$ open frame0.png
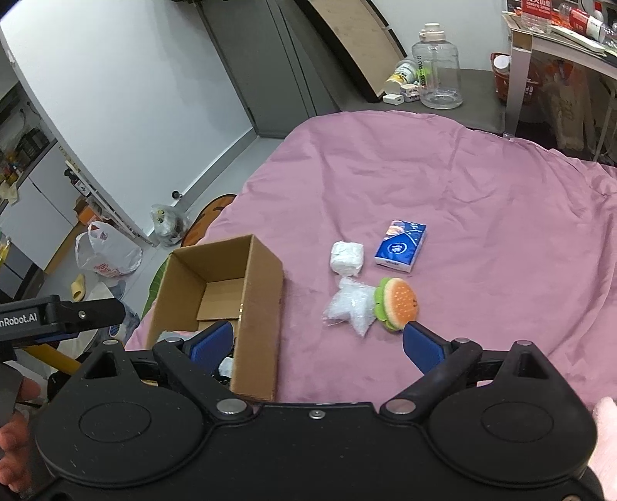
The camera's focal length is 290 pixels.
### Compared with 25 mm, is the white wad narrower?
Nope

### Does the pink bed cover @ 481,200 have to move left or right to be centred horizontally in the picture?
Left

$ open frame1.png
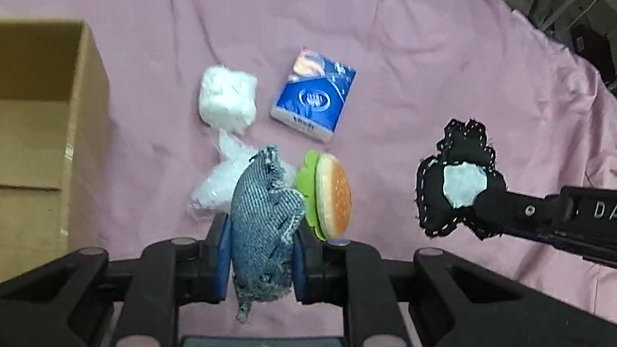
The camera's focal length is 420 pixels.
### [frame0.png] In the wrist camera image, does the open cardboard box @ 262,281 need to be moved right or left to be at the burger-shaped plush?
Right

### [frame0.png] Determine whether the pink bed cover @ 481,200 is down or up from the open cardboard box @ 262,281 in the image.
Up

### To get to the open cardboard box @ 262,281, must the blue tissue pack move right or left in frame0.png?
Left

